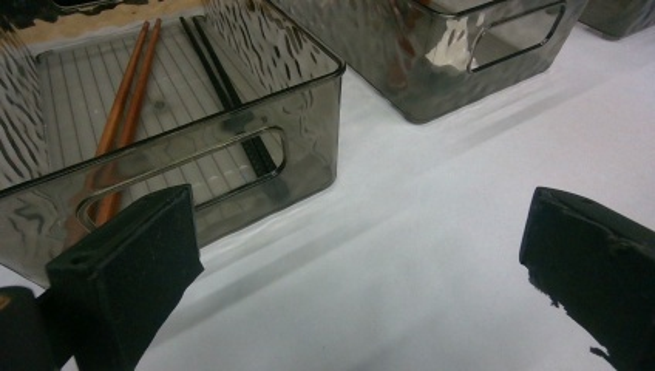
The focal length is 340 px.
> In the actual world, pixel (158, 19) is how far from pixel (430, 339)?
Best guess: 35.3 cm.
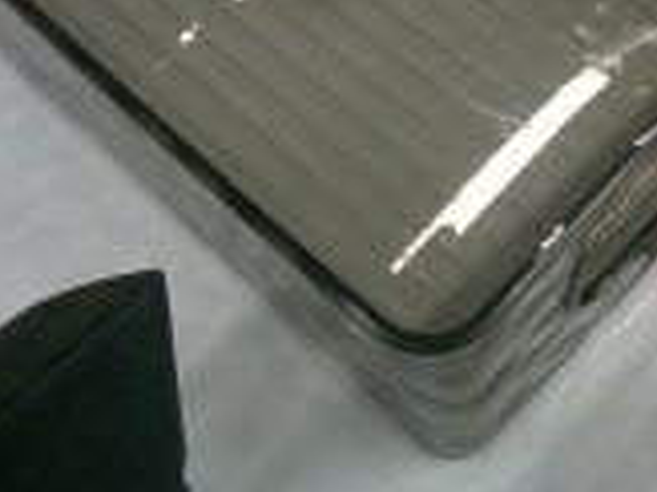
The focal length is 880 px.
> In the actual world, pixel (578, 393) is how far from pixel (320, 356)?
Best guess: 6.1 cm.
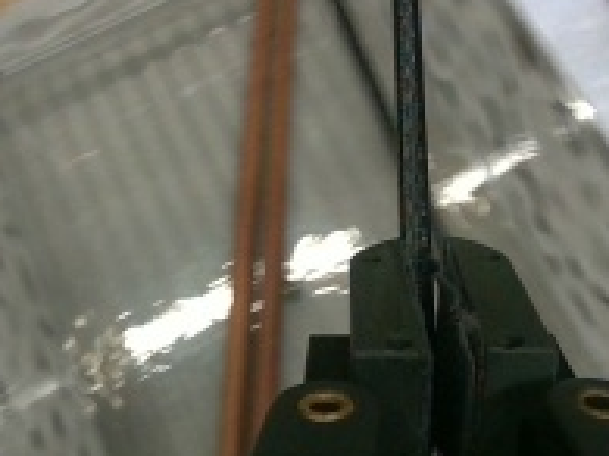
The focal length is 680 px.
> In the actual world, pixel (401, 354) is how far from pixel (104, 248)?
Best guess: 17.5 cm.
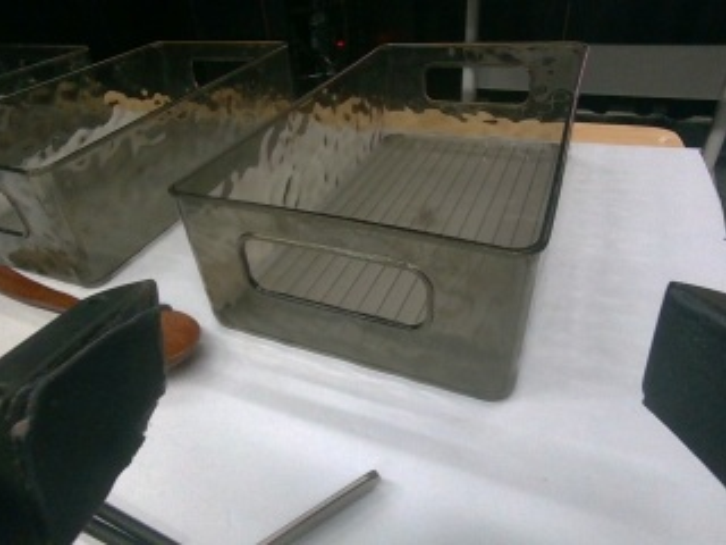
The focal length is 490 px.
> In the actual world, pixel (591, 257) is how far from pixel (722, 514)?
Best guess: 14.4 cm.
